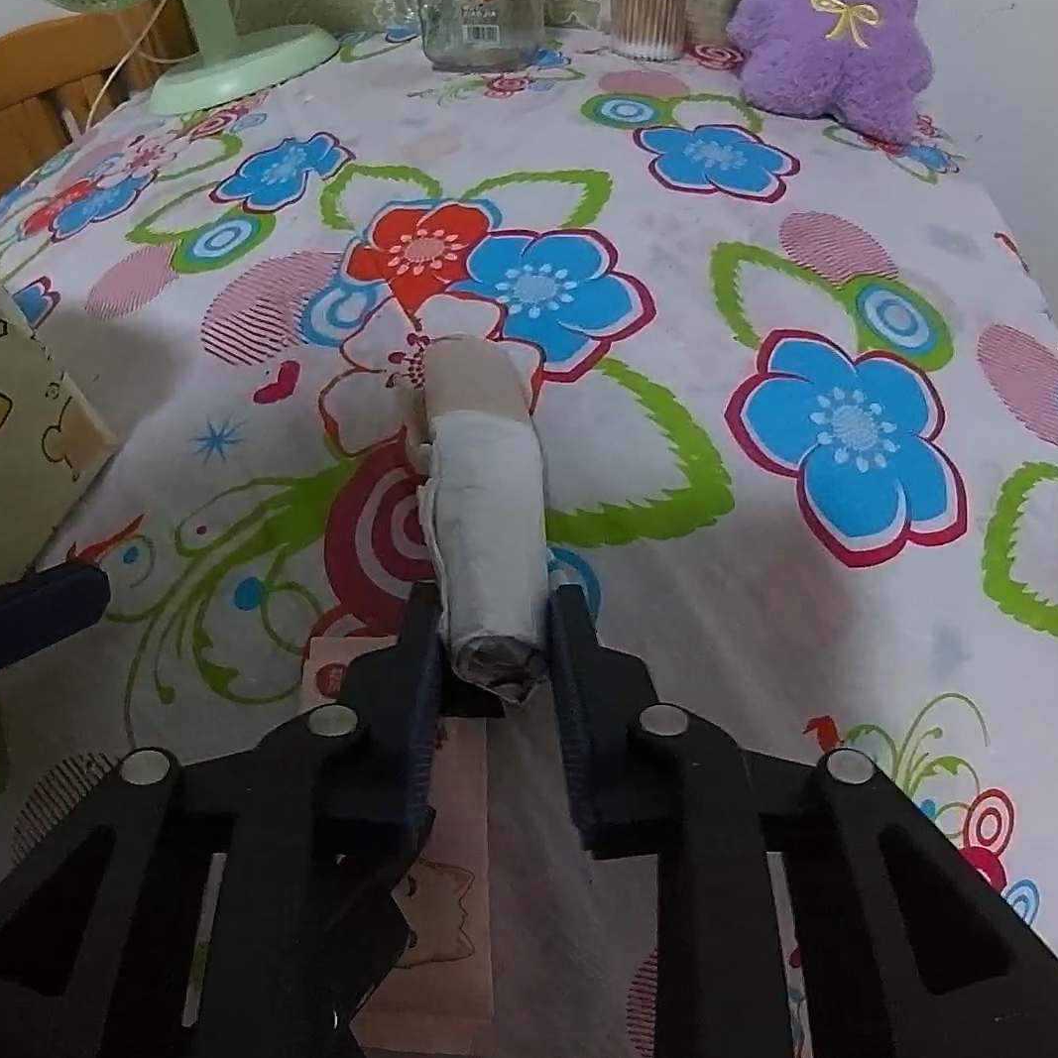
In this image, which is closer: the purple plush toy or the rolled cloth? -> The rolled cloth.
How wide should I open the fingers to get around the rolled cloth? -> 26 millimeters.
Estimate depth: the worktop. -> 206 millimeters.
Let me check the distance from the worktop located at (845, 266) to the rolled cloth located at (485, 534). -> 189 millimeters.
